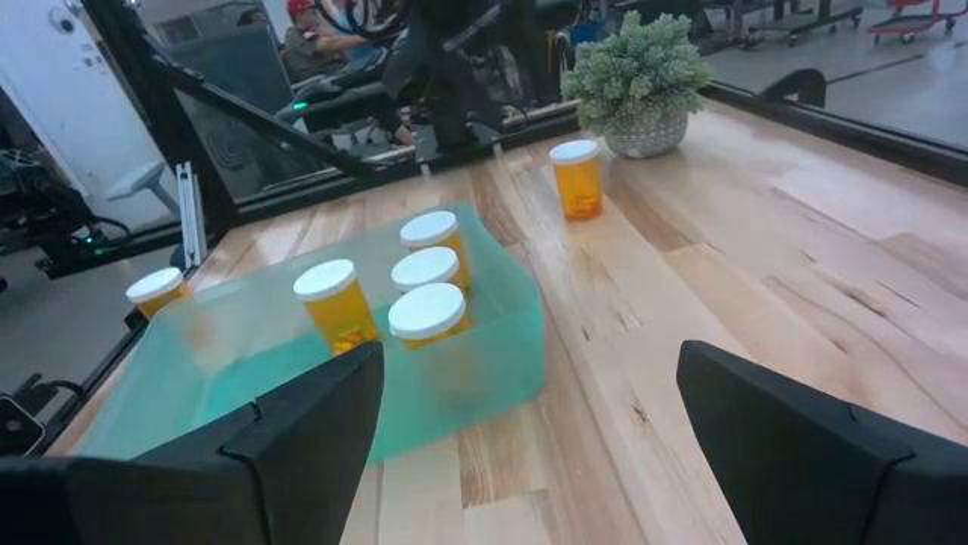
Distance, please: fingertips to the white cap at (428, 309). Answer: About 0.168 m
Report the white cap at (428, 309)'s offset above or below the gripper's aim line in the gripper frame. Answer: Down by 0.057 m
